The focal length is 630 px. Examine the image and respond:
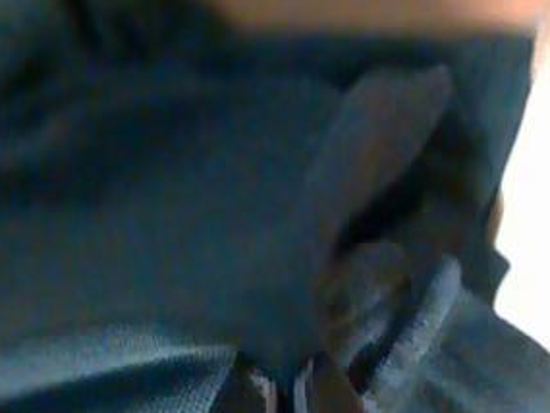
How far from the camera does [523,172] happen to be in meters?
0.302

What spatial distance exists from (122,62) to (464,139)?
188mm

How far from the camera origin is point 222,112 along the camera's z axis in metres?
0.313

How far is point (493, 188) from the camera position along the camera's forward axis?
0.308 metres

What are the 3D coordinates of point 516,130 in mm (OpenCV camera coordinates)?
(116, -37, 296)

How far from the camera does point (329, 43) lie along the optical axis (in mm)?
307

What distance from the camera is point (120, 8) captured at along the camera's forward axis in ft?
1.093

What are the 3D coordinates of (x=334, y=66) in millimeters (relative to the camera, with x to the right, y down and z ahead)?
(30, -70, 310)

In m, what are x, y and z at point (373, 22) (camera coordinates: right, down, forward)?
(0.048, -0.089, 0.297)

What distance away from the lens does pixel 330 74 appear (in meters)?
0.312

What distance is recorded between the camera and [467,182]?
305 mm

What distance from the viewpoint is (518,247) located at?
1.042ft

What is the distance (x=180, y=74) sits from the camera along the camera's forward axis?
0.332 meters

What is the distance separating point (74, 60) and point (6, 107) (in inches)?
2.05
